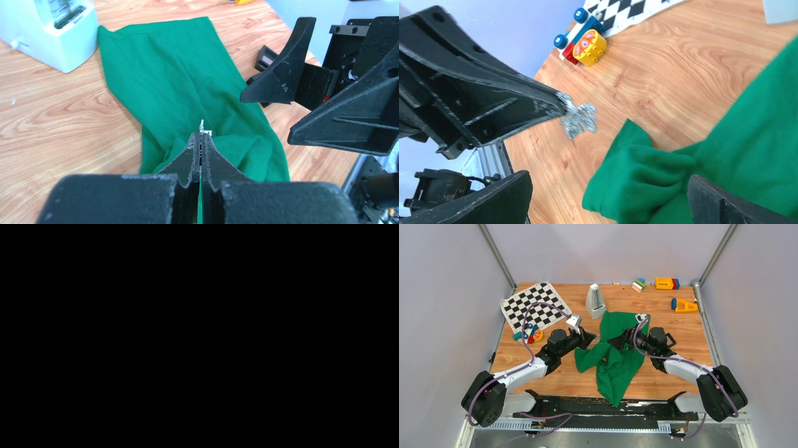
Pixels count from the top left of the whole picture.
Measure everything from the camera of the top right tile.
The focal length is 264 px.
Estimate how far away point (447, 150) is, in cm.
20.2
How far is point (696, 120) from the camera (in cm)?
31.4
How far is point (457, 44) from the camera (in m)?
0.190
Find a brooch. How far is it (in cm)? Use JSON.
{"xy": [577, 117], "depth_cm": 19.6}
